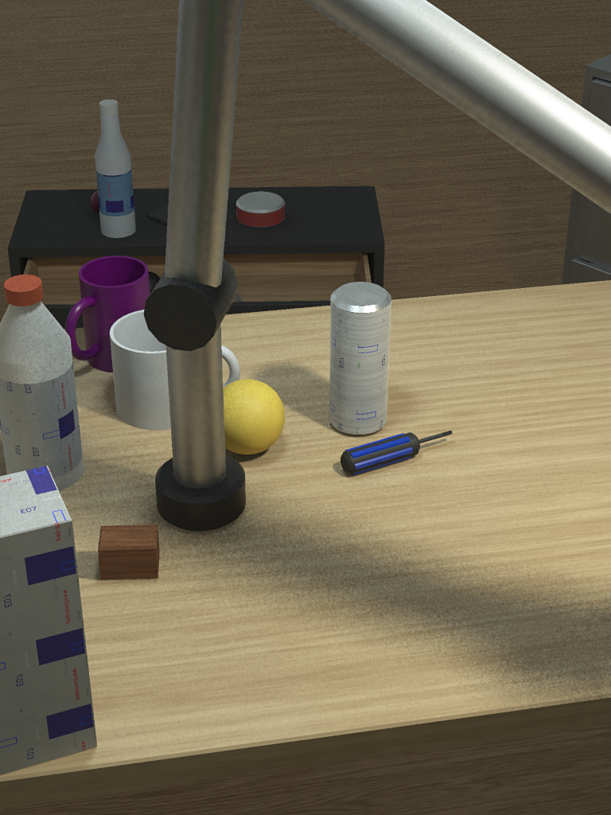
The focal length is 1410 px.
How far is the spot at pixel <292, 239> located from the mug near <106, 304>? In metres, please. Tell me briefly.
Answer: Looks like 1.11 m.
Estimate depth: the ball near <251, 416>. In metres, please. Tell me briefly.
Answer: 1.22 m from the camera.
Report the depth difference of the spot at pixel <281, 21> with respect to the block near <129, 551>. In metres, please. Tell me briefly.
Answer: Roughly 3.88 m farther from the camera.
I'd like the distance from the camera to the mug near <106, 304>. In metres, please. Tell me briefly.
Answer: Estimated at 1.33 m.
